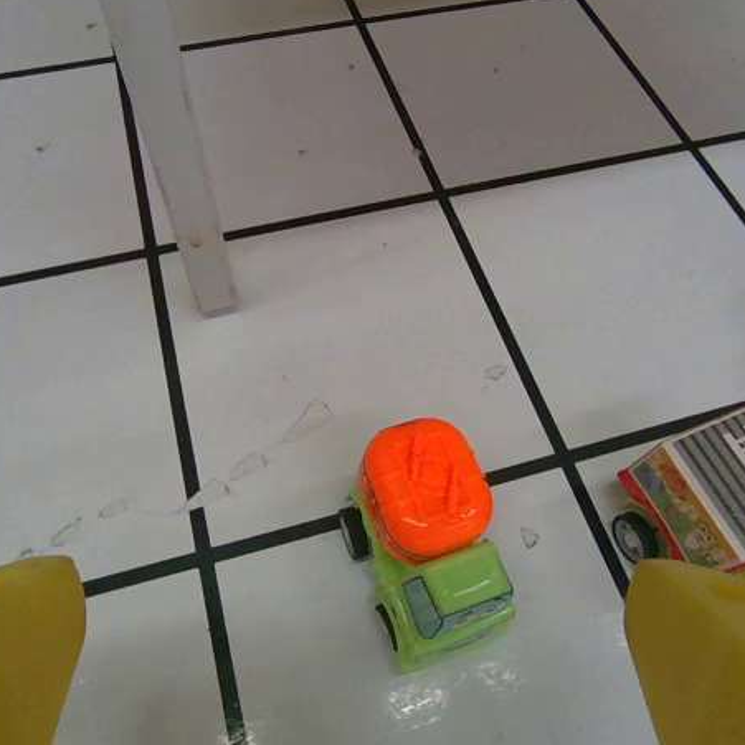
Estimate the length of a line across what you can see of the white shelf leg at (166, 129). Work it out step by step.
True span ~ 1.2 cm
Opposite edges: (142, 137), (196, 121)
Span in the image = sqrt((196 - 142)**2 + (137 - 121)**2) = 56 px
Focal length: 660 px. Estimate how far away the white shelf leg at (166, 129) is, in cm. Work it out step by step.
Depth = focal length * true span / span in the image = 660 * 1.2 / 56 = 14.1 cm
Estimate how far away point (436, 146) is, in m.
0.239
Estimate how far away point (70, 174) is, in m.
0.227
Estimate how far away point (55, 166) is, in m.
0.229
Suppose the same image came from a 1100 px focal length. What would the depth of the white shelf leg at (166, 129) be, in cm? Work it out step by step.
Depth = focal length * true span / span in the image = 1100 * 1.2 / 56 = 23.6 cm
